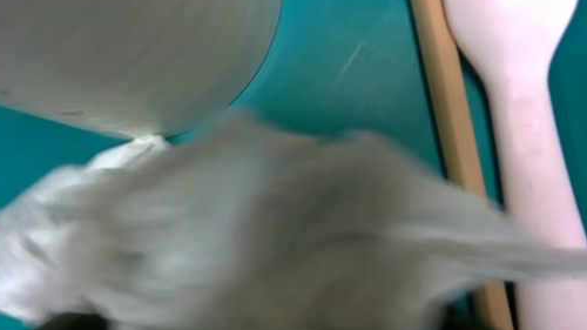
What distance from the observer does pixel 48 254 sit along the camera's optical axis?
9.2 cm

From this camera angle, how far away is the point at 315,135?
0.330 feet

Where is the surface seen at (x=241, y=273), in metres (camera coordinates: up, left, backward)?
(-0.025, 0.012, -0.087)

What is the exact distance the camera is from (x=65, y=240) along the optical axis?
0.302 ft

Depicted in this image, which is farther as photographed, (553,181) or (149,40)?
(553,181)

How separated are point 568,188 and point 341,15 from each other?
6.8 centimetres

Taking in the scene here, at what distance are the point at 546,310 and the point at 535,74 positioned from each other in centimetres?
5.5

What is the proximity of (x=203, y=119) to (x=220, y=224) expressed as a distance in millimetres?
28

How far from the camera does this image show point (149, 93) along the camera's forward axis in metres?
0.074

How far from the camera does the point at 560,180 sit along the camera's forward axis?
0.090 m

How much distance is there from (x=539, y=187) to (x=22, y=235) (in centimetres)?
12.8

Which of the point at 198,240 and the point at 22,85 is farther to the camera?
the point at 198,240

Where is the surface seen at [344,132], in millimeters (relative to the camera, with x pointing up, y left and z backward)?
(8, -13, -100)

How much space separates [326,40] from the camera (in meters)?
0.100

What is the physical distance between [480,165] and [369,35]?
0.042m

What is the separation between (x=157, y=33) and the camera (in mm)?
62

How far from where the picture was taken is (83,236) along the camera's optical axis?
0.091 m

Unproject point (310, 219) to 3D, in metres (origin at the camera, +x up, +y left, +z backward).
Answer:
(-0.013, -0.004, -0.089)

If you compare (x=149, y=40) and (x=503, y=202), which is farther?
(x=503, y=202)

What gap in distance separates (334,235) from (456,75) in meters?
0.047

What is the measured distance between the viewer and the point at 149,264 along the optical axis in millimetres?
89
